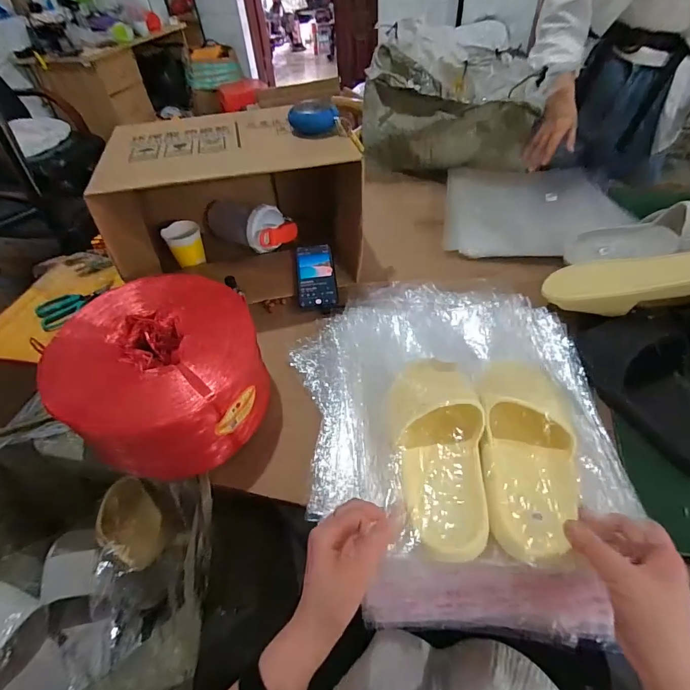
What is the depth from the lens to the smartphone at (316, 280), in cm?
75.1
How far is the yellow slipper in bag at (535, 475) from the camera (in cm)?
45.1
